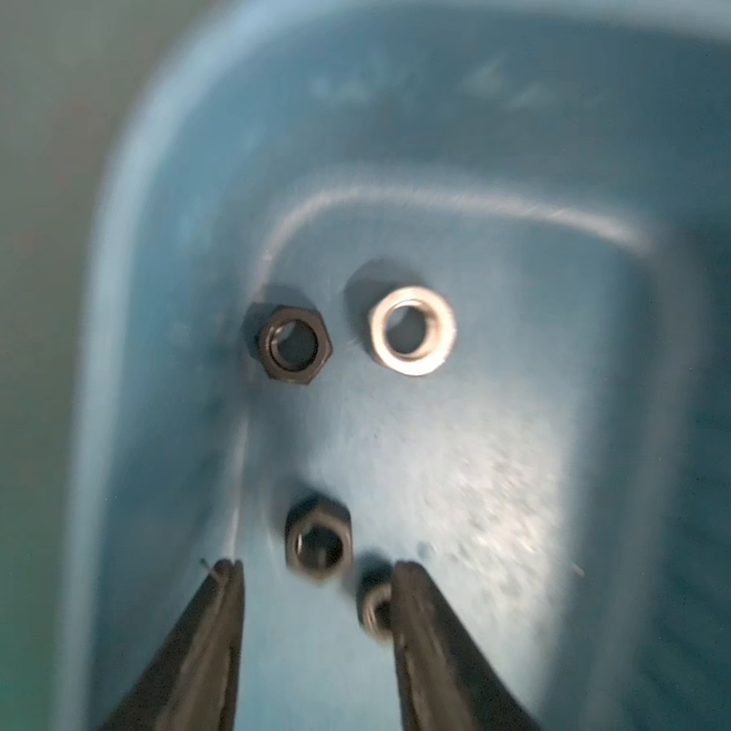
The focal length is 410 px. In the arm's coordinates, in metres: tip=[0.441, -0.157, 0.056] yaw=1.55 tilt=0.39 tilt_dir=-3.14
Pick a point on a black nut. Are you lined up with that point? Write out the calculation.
Black nut: at (319, 547)
Where the gripper would land: (320, 522)
Error right in the picture ≈ -0.001 m
Error up in the picture ≈ -0.009 m
Picture right, in the arm's axes = (cos(yaw), sin(yaw)) = (cos(1.55), sin(1.55)) = (0.021, 1.000)
Picture up, in the arm's axes = (-sin(yaw), cos(yaw)) = (-1.000, 0.021)
Move = error right × picture right + error up × picture up = -0.001 × (0.021, 1.000) + (-0.009) × (-1.000, 0.021) = (0.009, -0.001) m
Goal = tip + move = (0.441, -0.157) + (0.009, -0.001) = (0.450, -0.158) m
Distance to move = √(0.009² + (-0.001)²) = 0.009 m
Lined up (within 0.02 m)? 0.009 < 0.02, so yes
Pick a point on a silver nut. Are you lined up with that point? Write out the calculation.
Silver nut: at (413, 329)
Where the gripper would land: (320, 522)
Error right in the picture ≈ 0.029 m
Error up in the picture ≈ 0.055 m
Picture right, in the arm's axes = (cos(yaw), sin(yaw)) = (cos(1.55), sin(1.55)) = (0.021, 1.000)
Picture up, in the arm's axes = (-sin(yaw), cos(yaw)) = (-1.000, 0.021)
Move = error right × picture right + error up × picture up = 0.029 × (0.021, 1.000) + 0.055 × (-1.000, 0.021) = (-0.054, 0.030) m
Goal = tip + move = (0.441, -0.157) + (-0.054, 0.030) = (0.387, -0.127) m
Distance to move = √((-0.054)² + 0.030²) = 0.062 m
Lined up (within 0.02 m)? 0.062 ≥ 0.02, so no
